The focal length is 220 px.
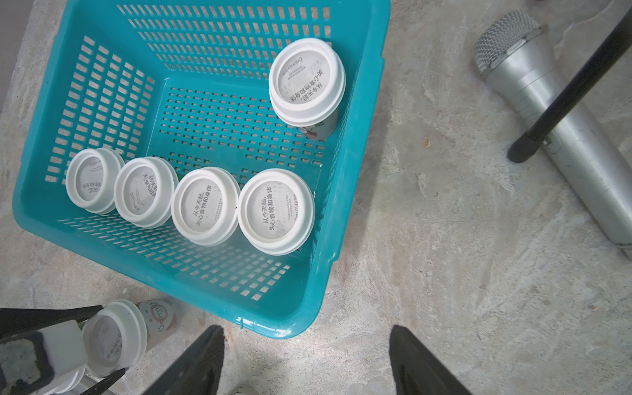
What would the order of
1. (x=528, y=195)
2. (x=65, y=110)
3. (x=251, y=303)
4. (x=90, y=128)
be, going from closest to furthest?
(x=251, y=303) → (x=528, y=195) → (x=65, y=110) → (x=90, y=128)

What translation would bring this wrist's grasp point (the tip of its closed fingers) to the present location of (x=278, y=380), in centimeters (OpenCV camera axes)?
(-3.3, 13.8, 16.6)

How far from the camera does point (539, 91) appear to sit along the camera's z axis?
194mm

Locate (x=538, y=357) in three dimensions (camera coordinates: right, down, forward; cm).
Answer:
(21.4, 12.8, 20.4)

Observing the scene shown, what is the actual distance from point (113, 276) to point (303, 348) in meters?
0.306

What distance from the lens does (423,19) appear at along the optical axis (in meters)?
0.258

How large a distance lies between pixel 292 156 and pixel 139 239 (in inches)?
7.62

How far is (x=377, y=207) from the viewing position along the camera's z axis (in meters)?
0.251

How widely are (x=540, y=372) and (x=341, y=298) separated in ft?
0.615

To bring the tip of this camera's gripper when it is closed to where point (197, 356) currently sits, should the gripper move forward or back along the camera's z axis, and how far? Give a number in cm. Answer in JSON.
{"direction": "back", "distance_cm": 2.3}

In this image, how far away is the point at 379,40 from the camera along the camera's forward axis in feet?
0.530

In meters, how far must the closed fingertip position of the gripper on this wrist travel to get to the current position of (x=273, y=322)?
0.074

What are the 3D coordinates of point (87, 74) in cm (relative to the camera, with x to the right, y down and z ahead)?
(-26.8, -15.4, 27.1)

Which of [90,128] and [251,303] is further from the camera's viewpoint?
[90,128]

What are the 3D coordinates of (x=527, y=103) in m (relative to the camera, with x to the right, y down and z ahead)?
(0.202, -0.089, 0.202)

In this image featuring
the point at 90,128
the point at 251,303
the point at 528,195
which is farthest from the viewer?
the point at 90,128

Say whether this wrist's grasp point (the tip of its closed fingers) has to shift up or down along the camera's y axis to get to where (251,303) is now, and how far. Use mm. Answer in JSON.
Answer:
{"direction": "down", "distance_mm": 20}

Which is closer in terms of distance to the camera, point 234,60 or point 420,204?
point 420,204

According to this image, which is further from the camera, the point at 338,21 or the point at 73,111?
the point at 73,111

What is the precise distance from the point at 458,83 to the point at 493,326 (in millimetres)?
236

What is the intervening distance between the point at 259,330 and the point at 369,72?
7.59 inches

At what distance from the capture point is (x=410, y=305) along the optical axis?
23.4cm

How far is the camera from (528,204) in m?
0.217

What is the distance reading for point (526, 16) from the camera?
0.633 ft

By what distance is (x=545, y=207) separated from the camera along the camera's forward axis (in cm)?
21.3

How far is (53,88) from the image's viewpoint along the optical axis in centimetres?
24.9

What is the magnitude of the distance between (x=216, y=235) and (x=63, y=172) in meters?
0.228
